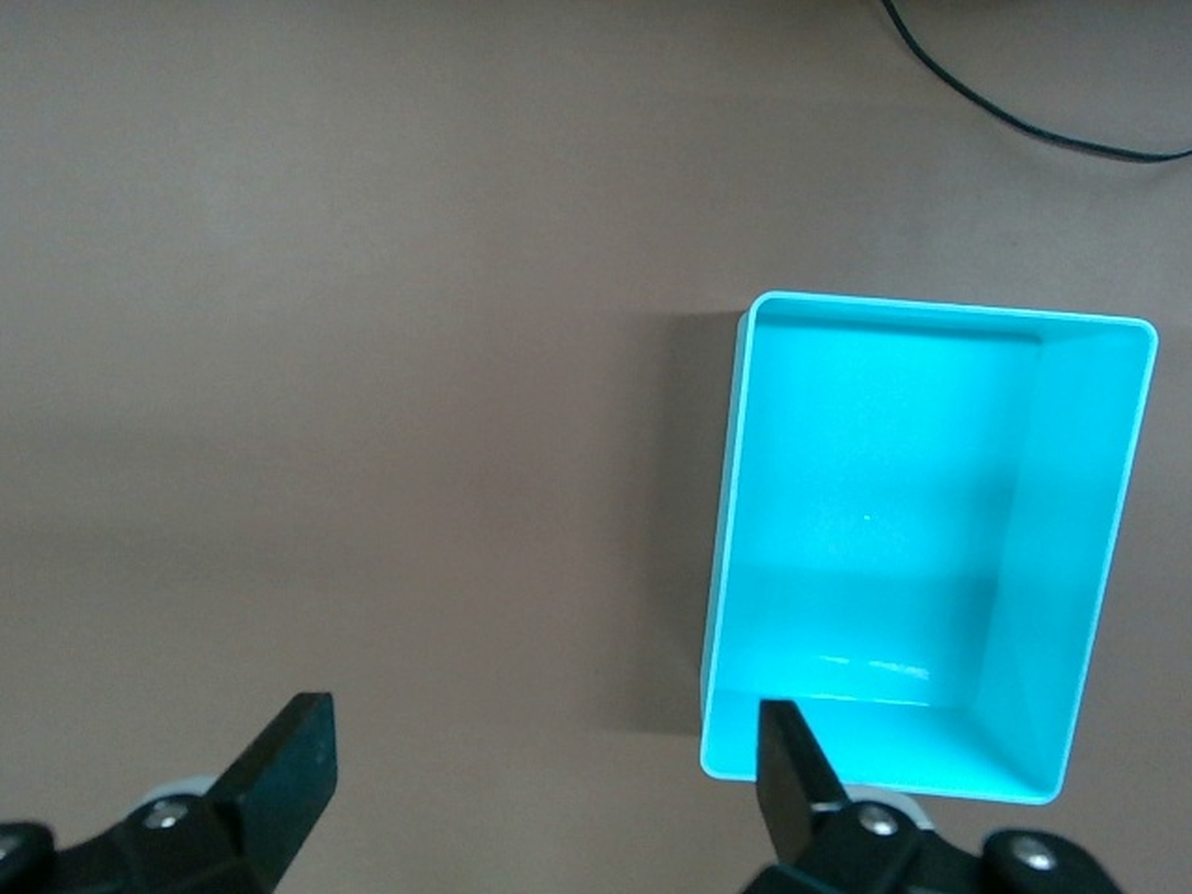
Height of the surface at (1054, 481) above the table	3.0 centimeters
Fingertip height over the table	38.6 centimeters
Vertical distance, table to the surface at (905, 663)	0.0 centimeters
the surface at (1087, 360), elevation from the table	4.8 centimeters
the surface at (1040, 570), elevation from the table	3.9 centimeters
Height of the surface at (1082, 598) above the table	7.9 centimeters
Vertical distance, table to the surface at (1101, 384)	6.3 centimeters
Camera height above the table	53.7 centimeters
